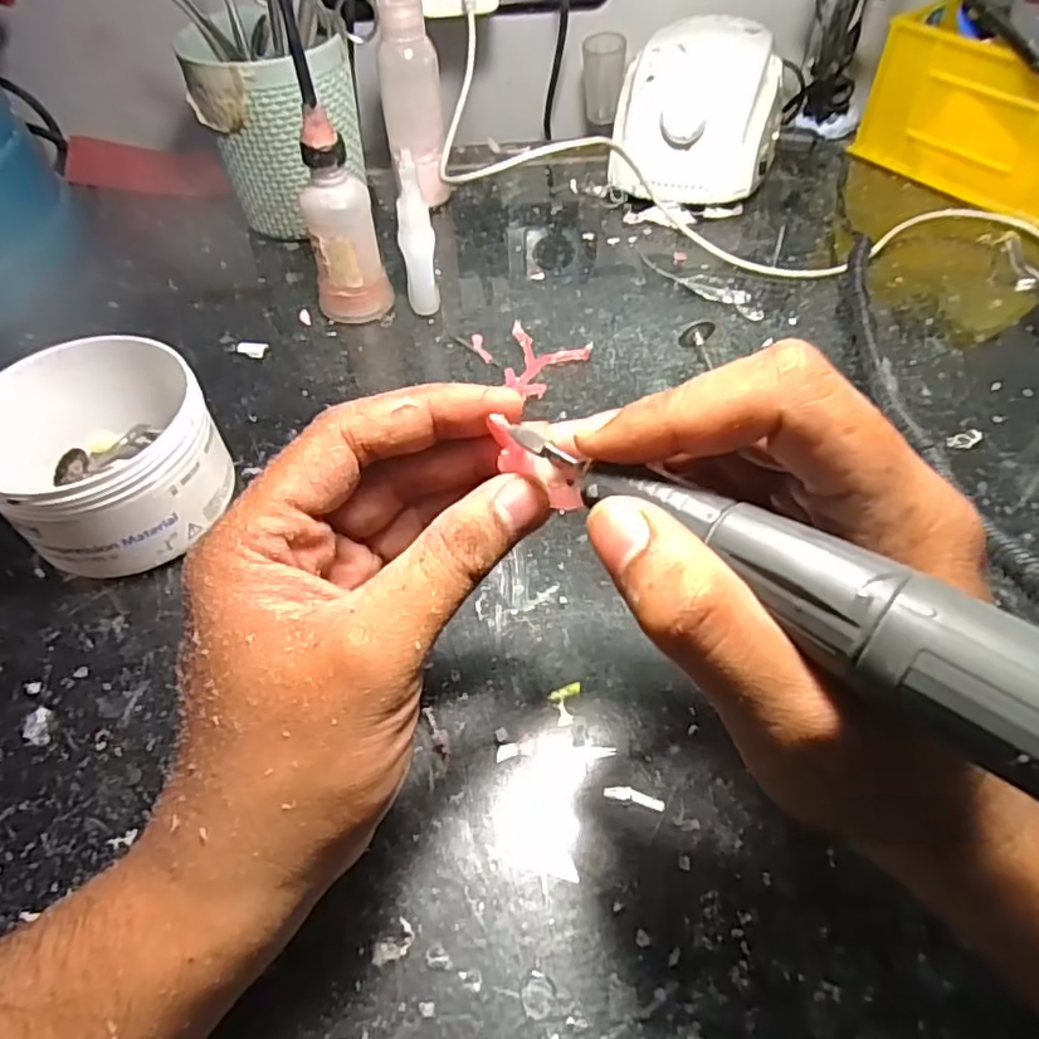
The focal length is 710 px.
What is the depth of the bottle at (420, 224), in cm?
39.8
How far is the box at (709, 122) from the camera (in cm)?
49.2
